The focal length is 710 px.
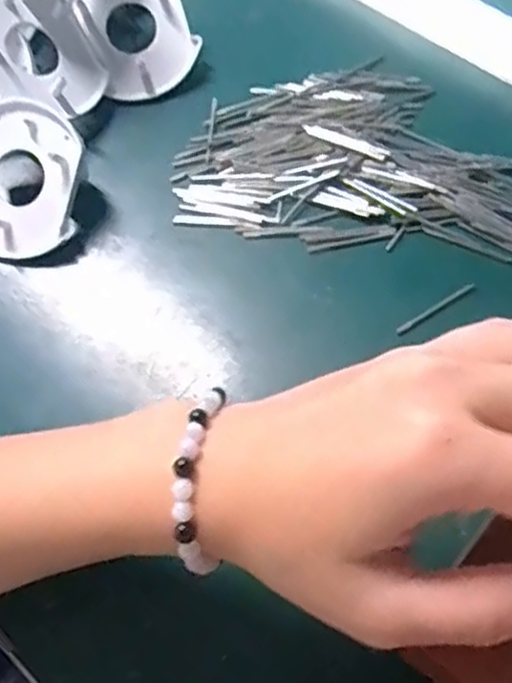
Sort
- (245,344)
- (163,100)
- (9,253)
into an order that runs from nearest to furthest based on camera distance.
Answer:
(245,344) < (9,253) < (163,100)

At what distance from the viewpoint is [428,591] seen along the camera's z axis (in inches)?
6.54

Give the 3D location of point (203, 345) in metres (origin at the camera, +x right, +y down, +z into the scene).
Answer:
(-0.022, 0.002, 0.307)

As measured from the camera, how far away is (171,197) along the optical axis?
35.0cm

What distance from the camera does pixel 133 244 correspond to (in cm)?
33.8

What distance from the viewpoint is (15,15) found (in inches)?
14.04

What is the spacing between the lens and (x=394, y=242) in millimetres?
326

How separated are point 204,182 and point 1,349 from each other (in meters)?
0.124

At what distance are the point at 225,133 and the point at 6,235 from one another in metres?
0.118

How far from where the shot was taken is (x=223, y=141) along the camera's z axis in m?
0.360

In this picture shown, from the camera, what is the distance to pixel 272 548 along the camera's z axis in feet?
0.572

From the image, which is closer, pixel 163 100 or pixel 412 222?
pixel 412 222

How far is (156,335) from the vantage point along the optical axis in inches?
12.23

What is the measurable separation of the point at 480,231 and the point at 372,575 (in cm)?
20.4

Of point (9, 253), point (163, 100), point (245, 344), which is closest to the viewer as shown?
point (245, 344)

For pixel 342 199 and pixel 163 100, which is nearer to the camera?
pixel 342 199

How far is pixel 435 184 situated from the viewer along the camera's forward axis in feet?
1.106

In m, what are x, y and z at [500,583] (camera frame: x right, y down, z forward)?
(0.058, 0.057, 0.164)

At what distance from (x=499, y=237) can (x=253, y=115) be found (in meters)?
0.137

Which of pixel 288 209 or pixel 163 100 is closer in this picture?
pixel 288 209

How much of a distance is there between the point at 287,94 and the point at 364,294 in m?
0.125

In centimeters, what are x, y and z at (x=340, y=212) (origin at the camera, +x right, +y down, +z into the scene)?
(4.0, -6.0, 33.6)

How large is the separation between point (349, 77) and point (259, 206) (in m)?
0.094
